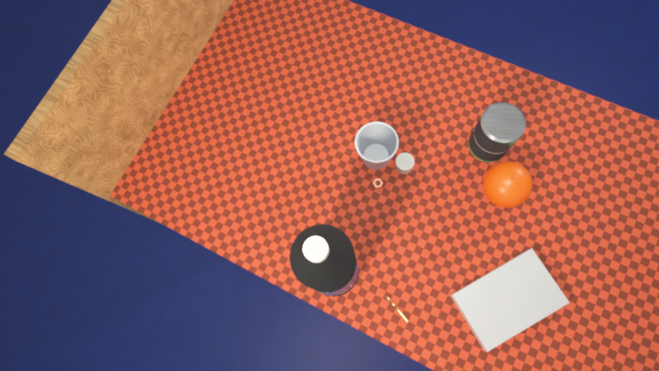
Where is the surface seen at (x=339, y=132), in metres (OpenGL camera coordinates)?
(0.020, 0.104, -0.915)

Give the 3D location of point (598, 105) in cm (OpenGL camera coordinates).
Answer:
(51.4, 15.3, -88.6)

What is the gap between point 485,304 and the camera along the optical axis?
785 mm

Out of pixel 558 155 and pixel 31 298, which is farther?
pixel 31 298

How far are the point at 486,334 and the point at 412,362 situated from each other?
98.0 centimetres

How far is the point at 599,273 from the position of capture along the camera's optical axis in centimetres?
80.5

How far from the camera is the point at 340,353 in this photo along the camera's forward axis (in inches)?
66.86

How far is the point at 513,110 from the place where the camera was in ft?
2.565

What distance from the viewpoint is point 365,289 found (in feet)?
2.726

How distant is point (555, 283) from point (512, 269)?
7.3cm

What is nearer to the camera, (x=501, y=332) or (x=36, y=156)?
(x=36, y=156)

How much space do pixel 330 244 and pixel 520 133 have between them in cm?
40.5

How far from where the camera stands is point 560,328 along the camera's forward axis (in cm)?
78.7

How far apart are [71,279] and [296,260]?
1.625m

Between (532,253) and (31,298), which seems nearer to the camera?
(532,253)

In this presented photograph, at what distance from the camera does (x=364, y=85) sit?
0.938m

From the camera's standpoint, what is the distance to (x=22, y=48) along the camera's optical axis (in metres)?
2.175
